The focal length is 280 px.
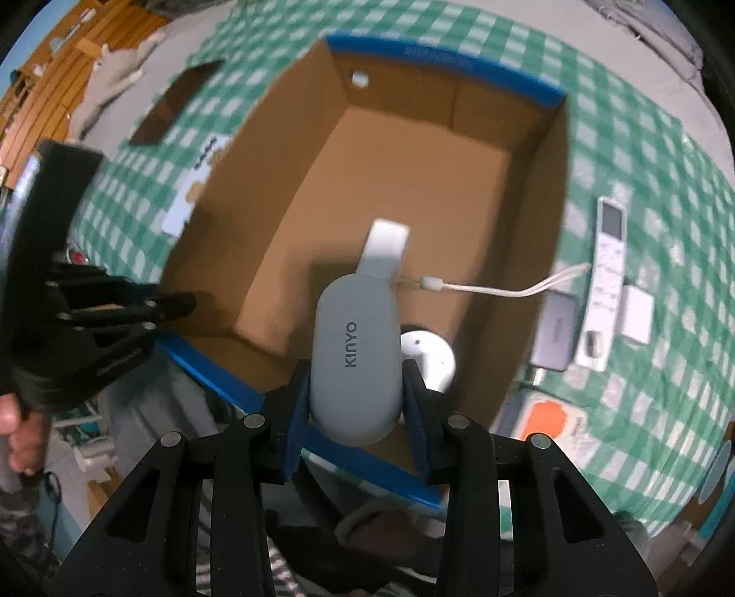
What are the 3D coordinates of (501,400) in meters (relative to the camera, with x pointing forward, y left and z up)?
(0.125, -0.075, -0.053)

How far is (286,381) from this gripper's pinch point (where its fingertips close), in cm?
11.2

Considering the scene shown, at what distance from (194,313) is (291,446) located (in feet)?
0.591

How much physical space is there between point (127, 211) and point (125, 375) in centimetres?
29.7

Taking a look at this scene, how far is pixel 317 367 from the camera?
0.337ft

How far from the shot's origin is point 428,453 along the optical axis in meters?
0.068

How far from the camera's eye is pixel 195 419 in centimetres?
27.6

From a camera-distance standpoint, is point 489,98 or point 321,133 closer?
point 489,98

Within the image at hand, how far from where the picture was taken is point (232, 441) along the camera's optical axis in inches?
2.59

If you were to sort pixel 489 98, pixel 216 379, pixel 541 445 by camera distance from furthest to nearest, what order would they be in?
pixel 489 98
pixel 216 379
pixel 541 445

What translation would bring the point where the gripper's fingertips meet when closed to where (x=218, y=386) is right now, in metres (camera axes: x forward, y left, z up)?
(0.019, 0.082, -0.016)

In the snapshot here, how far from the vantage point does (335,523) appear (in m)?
0.508

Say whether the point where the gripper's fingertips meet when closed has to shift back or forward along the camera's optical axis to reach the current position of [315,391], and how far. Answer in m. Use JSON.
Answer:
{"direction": "back", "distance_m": 0.029}

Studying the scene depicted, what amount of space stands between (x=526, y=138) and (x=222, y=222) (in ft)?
0.939

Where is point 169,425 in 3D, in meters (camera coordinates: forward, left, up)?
(0.235, 0.202, -0.138)

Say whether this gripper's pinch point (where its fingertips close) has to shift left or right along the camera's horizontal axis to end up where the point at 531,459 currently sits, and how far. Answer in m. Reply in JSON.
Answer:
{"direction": "right", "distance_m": 0.046}

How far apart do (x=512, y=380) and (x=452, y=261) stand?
0.456 feet

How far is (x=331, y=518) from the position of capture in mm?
518

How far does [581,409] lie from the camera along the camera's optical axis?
175mm

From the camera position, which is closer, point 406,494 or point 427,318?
point 406,494

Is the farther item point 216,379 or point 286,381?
point 286,381

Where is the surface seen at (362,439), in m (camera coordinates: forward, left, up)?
(0.094, -0.002, -0.051)

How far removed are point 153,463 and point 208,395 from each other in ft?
0.922

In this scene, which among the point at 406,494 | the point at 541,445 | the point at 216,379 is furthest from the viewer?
the point at 216,379

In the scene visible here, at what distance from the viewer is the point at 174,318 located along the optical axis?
0.542 ft

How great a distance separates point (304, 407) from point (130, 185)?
0.528 metres

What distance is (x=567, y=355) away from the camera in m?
0.182
